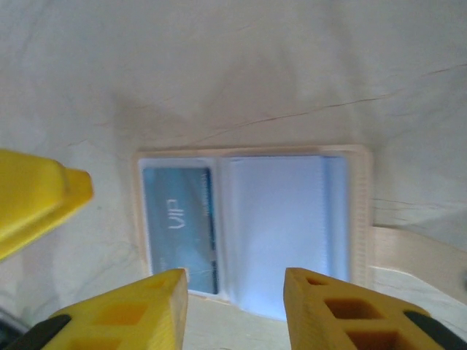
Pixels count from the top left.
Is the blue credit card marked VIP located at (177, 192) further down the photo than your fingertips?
no
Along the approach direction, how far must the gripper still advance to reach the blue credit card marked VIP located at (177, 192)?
~102 mm
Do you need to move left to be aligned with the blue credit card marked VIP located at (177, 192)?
yes
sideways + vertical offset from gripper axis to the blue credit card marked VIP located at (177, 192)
left by 38 mm; down by 24 mm
